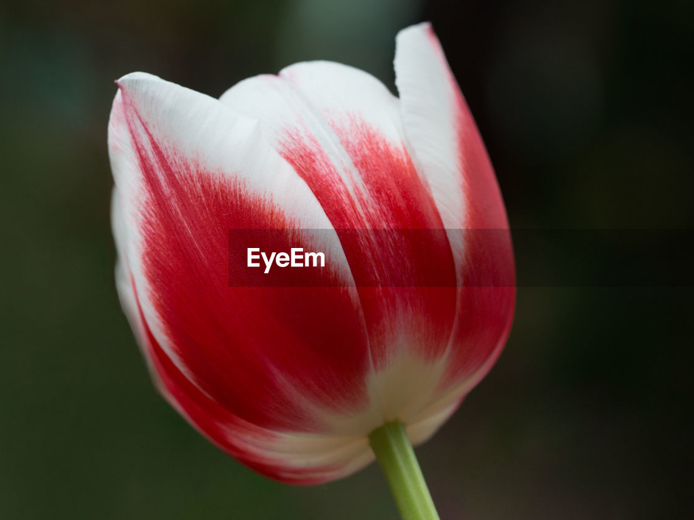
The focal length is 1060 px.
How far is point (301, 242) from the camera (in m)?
0.14
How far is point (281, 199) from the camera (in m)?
0.14
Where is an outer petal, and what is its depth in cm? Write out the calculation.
Pixel: (219, 326)
Endpoints: (134, 74), (323, 477)
Size in the image = √((323 − 134)² + (477 − 74)²) = 445 px
True size ≈ 6.0 cm
Distance = focal length × true size / size in the image = 1060 × 6.0 / 445 = 14.3 cm
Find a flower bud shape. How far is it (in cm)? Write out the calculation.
Pixel: (310, 194)
Endpoints: (244, 80), (374, 458)
Size in the image = √((374 − 244)² + (458 − 80)²) = 400 px
True size ≈ 5.6 cm
Distance = focal length × true size / size in the image = 1060 × 5.6 / 400 = 14.8 cm
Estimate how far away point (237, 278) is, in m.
0.14
